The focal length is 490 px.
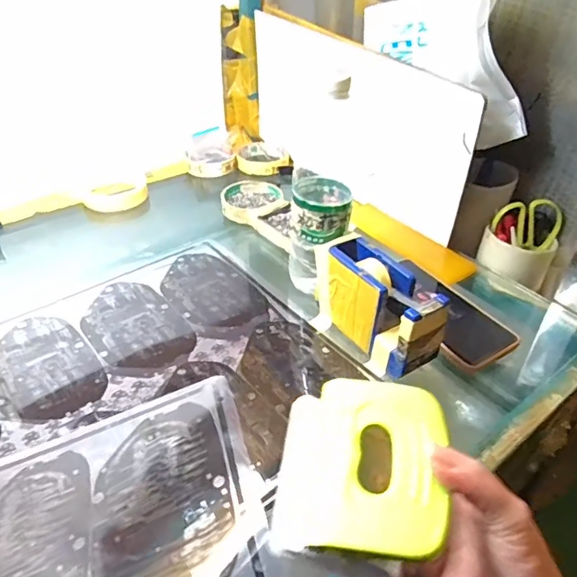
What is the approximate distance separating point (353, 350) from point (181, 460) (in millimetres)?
214

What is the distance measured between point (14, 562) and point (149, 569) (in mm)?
89

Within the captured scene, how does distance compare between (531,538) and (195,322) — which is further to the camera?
(195,322)

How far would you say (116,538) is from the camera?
29.1cm

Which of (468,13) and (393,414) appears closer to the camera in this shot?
(393,414)

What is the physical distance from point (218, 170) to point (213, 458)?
1.835 feet

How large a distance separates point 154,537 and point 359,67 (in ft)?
1.953

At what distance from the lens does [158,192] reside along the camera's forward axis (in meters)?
0.819

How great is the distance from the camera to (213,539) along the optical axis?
0.903ft

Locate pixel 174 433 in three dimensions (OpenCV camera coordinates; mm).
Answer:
(-78, 100, 342)

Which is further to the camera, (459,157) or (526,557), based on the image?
(459,157)

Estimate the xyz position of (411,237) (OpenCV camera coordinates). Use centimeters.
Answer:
(16.0, -6.7, 64.2)

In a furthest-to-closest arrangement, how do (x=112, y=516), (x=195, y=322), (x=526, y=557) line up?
(x=195, y=322), (x=112, y=516), (x=526, y=557)

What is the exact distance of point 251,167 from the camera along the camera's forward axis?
2.633 ft

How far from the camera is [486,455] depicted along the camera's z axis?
0.398m

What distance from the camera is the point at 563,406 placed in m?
0.454

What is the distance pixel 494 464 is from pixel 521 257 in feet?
0.905

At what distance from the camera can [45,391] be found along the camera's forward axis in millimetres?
437

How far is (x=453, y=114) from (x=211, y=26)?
0.446 m

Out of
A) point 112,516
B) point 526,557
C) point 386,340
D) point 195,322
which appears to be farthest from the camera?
point 195,322

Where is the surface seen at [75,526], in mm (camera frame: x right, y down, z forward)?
(-131, 147, 306)

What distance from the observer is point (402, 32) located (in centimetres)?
58.5

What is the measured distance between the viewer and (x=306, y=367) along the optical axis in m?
0.460
